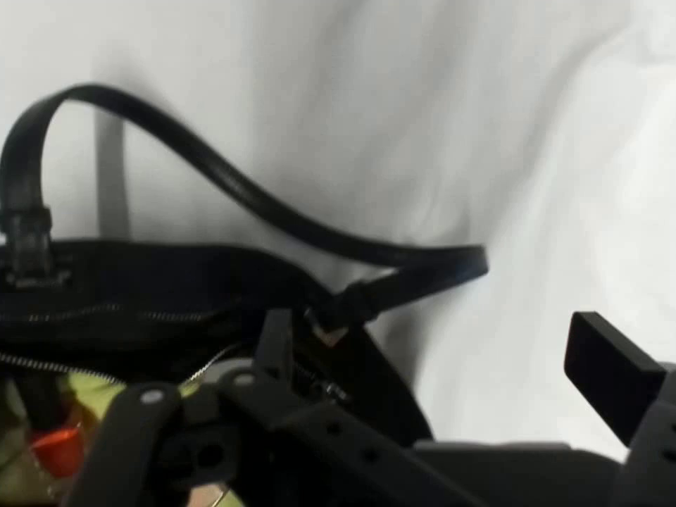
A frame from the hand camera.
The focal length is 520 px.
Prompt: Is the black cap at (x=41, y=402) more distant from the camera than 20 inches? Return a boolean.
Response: false

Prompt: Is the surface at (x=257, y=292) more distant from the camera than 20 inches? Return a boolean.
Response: false

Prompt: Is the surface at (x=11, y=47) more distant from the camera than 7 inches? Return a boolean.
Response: true

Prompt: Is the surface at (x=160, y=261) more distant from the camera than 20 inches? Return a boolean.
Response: false

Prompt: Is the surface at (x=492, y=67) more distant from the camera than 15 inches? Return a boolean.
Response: false

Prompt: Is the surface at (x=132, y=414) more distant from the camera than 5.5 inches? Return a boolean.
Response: false

